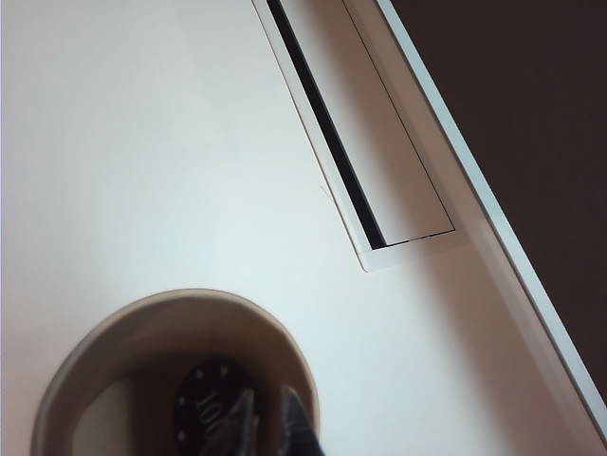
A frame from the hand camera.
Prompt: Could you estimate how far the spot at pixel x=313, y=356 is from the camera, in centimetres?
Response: Depth: 24.3cm.

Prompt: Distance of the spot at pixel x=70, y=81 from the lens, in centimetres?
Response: 24.7cm, roughly.

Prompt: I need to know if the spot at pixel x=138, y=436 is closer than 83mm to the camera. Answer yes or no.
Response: no

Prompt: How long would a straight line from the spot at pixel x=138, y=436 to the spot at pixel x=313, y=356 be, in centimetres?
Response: Straight line: 9.7cm.

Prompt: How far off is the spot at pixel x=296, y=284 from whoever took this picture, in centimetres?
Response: 25.8cm or so.

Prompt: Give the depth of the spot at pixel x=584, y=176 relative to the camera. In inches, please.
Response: Maybe 11.8in.

